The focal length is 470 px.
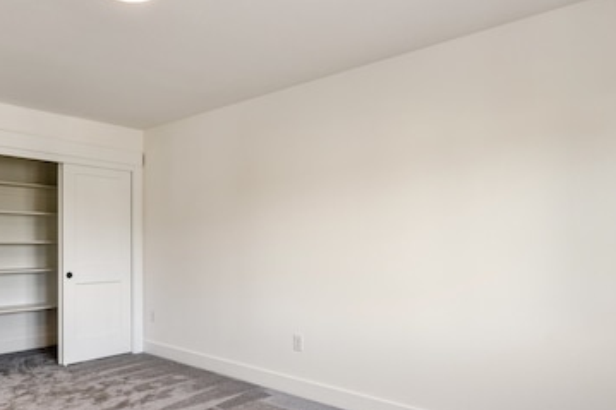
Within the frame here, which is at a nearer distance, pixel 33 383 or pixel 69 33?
pixel 69 33

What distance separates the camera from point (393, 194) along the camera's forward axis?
3.32 metres

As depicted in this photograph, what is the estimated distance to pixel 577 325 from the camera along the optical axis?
2.69 meters

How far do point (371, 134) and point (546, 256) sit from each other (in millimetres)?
1335

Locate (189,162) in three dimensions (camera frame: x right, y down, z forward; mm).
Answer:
(-1216, -426, 4620)

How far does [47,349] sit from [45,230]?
1.35 metres

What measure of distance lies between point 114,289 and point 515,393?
12.4 ft

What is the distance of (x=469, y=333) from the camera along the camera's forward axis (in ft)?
9.83

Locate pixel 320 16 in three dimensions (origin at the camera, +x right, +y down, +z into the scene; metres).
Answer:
(0.04, -1.05, 2.72)

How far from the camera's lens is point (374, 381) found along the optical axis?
3345 mm

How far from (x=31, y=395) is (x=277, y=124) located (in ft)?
9.68

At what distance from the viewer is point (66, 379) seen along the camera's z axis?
377cm

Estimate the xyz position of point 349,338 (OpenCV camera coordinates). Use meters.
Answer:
(0.28, 0.99, 3.48)

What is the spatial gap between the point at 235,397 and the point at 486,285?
6.53 feet

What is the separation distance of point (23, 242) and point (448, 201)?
4195mm

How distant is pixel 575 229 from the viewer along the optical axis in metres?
2.72

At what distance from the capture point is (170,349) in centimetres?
462

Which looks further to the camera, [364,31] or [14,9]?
[364,31]

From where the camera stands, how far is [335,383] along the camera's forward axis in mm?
3529

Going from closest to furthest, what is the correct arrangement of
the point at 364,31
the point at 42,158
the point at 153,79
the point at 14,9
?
1. the point at 14,9
2. the point at 364,31
3. the point at 153,79
4. the point at 42,158

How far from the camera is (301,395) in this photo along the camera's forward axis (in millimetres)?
3670

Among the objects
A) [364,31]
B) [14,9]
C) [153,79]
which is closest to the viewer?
[14,9]

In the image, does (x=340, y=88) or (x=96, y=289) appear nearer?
(x=340, y=88)
